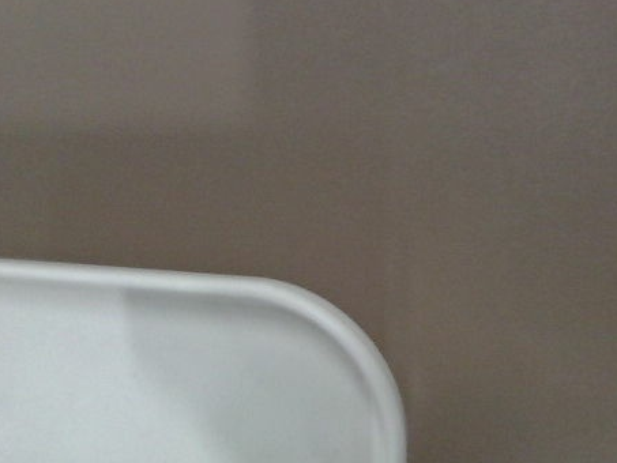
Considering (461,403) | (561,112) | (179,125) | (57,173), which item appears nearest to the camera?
(561,112)

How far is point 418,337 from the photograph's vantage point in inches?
7.74

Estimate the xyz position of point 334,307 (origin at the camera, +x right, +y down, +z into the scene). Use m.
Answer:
(0.008, 0.024, 0.199)

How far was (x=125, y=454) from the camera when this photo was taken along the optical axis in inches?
8.09

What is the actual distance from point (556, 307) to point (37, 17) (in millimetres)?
199

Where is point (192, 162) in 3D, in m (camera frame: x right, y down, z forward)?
(-0.039, -0.023, 0.216)

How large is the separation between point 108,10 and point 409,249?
0.420 feet

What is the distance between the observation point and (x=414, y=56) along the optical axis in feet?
0.601

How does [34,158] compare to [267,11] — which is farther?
[34,158]

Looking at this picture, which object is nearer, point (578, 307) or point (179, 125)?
point (578, 307)

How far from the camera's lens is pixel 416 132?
0.187 m

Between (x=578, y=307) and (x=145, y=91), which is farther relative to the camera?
(x=145, y=91)

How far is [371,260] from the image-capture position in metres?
0.198

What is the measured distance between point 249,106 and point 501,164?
0.265ft

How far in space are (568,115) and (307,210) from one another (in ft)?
0.270

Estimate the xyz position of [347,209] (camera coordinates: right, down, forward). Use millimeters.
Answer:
(12, -7, 198)

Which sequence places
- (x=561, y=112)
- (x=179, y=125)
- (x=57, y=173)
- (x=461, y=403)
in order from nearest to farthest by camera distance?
1. (x=561, y=112)
2. (x=461, y=403)
3. (x=179, y=125)
4. (x=57, y=173)

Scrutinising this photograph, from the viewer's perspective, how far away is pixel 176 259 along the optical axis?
0.224m

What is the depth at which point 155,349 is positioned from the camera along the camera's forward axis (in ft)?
0.668

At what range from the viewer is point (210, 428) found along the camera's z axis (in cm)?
19.9

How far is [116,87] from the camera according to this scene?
22.2cm

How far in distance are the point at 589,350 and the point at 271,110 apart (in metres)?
0.121

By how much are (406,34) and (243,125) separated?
59 millimetres
